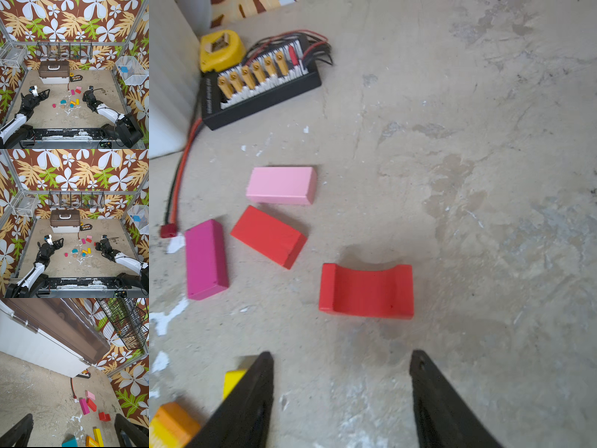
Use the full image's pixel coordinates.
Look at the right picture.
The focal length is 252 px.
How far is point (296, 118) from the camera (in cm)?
27.3
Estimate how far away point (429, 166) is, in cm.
21.7
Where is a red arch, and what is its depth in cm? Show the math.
Pixel: (366, 290)
Opposite edges: (320, 290), (413, 292)
Size in the image = sqrt((413 - 320)**2 + (292 - 290)**2) = 93 px
Physical size ~ 6.0 cm
Distance = focal length * physical size / size in the image = 252 * 6.0 / 93 = 16.3 cm
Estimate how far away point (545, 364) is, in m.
0.153
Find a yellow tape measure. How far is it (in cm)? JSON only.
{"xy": [220, 49], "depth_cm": 31.4}
